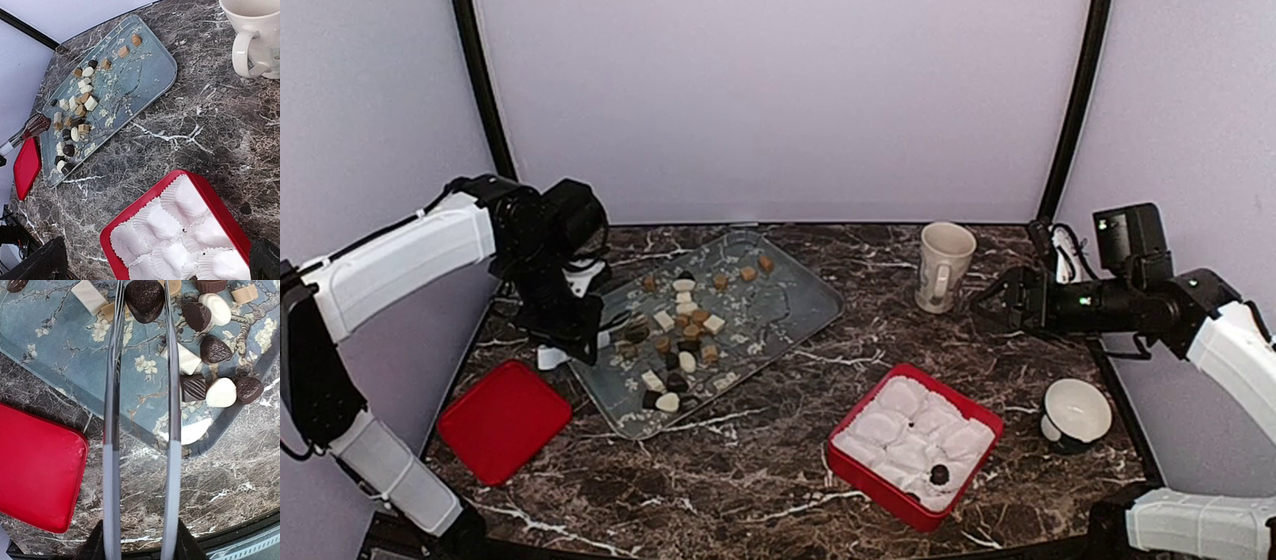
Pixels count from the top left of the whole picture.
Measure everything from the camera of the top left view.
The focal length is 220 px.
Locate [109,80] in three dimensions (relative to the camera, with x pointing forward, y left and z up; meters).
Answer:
(0.502, 0.072, 0.140)

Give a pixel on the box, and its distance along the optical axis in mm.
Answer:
[150, 194], 305 mm

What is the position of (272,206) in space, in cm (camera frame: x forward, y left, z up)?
(23.2, -16.7, -8.5)

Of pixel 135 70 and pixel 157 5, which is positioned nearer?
pixel 135 70

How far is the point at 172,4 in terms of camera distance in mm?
465

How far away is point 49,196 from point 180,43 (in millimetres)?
496

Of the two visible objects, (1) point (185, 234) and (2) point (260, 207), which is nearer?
(2) point (260, 207)

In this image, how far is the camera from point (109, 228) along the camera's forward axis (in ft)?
1.086

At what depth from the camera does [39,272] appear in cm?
7.0

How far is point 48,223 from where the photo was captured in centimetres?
52.0

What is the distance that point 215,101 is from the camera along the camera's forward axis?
32.7 centimetres

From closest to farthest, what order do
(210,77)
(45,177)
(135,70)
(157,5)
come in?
1. (210,77)
2. (135,70)
3. (157,5)
4. (45,177)

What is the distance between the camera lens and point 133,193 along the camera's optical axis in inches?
14.76

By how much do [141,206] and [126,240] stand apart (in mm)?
67

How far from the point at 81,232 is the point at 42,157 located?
26.6 cm

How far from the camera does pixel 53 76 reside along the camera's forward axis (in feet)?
2.492

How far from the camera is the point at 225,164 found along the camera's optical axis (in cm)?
28.9

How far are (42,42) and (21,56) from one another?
0.121 m
